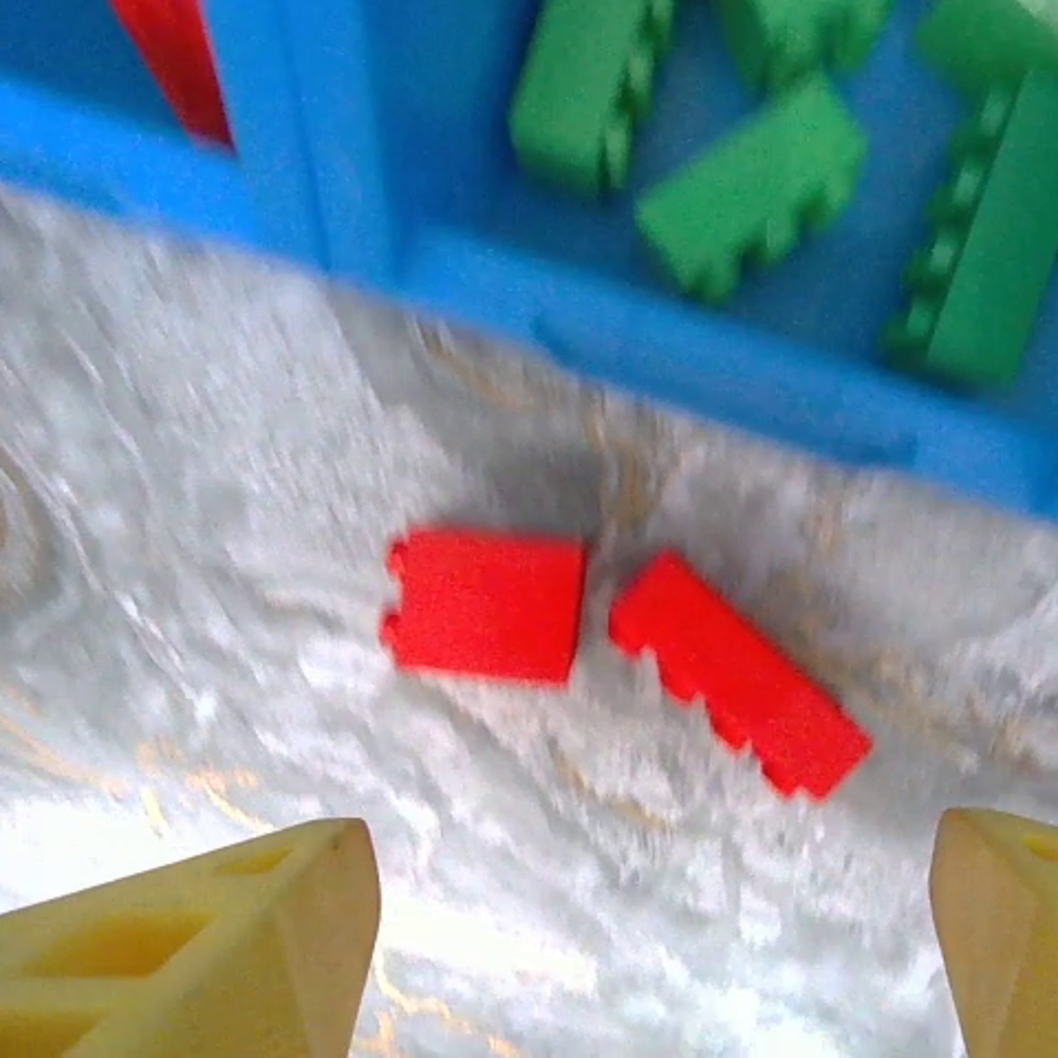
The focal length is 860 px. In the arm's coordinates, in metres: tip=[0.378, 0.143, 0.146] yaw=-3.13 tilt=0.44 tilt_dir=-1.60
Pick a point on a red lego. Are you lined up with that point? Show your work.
Red lego: pixel (768, 706)
Going straight down, the gripper lands at: (643, 669)
Offset right in the picture ≈ 0.027 m
Offset up in the picture ≈ -0.004 m
Picture right, in the arm's axes = (cos(yaw), sin(yaw)) = (cos(-3.13), sin(-3.13)) = (-1.000, -0.012)
Picture up, in the arm's axes = (-sin(yaw), cos(yaw)) = (0.012, -1.000)
Move = offset right * picture right + offset up * picture up = 0.027 * (-1.000, -0.012) + (-0.004) * (0.012, -1.000) = (-0.027, 0.004) m
Target = tip + move = (0.378, 0.143) + (-0.027, 0.004) = (0.351, 0.147) m
Distance to move = sqrt((-0.027)^2 + 0.004^2) = 0.027 m
Lined up (within 0.02 m)? 0.027 >= 0.02, so no
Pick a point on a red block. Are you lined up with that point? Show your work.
Red block: pixel (490, 607)
Going straight down, the gripper lands at: (643, 669)
Offset right in the picture ≈ -0.033 m
Offset up in the picture ≈ 0.019 m
Picture right, in the arm's axes = (cos(yaw), sin(yaw)) = (cos(-3.13), sin(-3.13)) = (-1.000, -0.012)
Picture up, in the arm's axes = (-sin(yaw), cos(yaw)) = (0.012, -1.000)
Move = offset right * picture right + offset up * picture up = -0.033 * (-1.000, -0.012) + 0.019 * (0.012, -1.000) = (0.033, -0.019) m
Target = tip + move = (0.378, 0.143) + (0.033, -0.019) = (0.411, 0.124) m
Distance to move = sqrt(0.033^2 + (-0.019)^2) = 0.038 m
Lined up (within 0.02 m)? 0.038 >= 0.02, so no
